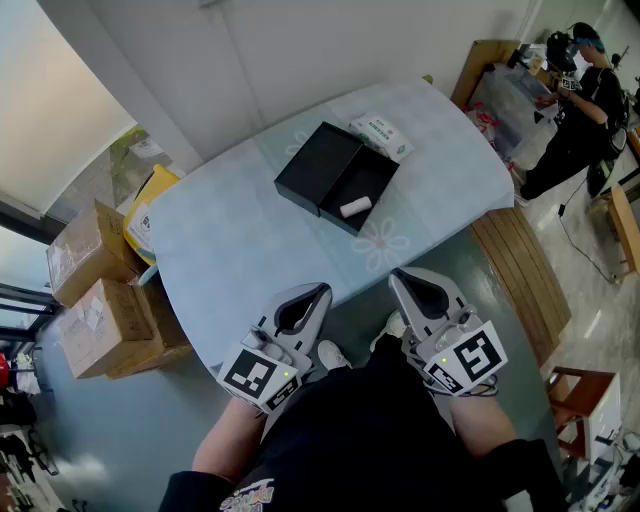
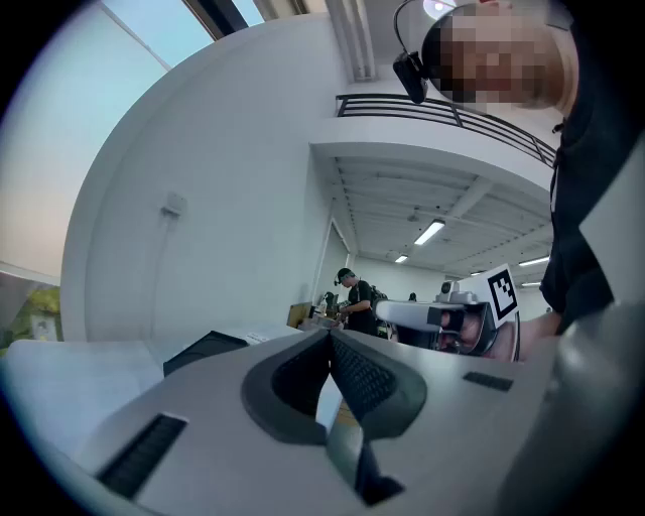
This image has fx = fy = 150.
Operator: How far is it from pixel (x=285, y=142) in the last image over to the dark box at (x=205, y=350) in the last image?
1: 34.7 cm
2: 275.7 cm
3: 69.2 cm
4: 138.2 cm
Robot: 4
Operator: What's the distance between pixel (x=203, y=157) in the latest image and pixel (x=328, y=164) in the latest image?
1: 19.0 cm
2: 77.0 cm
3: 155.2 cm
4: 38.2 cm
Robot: 3
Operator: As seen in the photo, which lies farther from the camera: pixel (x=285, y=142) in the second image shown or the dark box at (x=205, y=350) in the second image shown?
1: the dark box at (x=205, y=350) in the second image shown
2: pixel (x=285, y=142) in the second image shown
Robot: 2
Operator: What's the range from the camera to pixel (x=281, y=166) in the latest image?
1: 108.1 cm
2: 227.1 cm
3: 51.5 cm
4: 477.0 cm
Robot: 1
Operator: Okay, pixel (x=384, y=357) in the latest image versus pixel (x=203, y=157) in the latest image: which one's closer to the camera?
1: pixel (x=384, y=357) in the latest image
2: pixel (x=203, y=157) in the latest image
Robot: 1
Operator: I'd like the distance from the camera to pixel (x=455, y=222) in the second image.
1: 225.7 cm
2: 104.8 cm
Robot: 1
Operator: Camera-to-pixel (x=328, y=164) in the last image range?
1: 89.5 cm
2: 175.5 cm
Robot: 2
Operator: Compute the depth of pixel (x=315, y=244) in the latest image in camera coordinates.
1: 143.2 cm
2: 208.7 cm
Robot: 2
